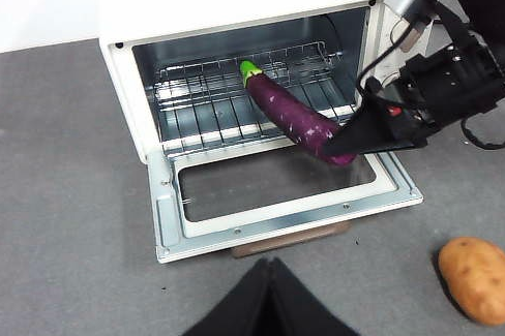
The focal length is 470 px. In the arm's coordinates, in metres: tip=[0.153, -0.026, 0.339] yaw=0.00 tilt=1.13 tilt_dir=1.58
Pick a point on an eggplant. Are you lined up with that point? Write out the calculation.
Eggplant: at (292, 117)
Going straight down, the gripper lands: below the picture
Gap right in the picture ~ 0.018 m
Gap up in the picture ~ 0.336 m
Picture right, in the arm's axes = (cos(yaw), sin(yaw)) = (cos(0.00), sin(0.00)) = (1.000, 0.000)
Picture up, in the arm's axes = (-sin(yaw), cos(yaw)) = (0.000, 1.000)
Move = gap right * picture right + gap up * picture up = 0.018 * (1.000, 0.000) + 0.336 * (0.000, 1.000) = (0.018, 0.336) m
Target = tip + move = (0.153, -0.026) + (0.018, 0.336) = (0.171, 0.310) m
Length of the move = sqrt(0.018**2 + 0.336**2) = 0.336 m
Lined up (within 0.02 m)? 0.336 >= 0.02, so no
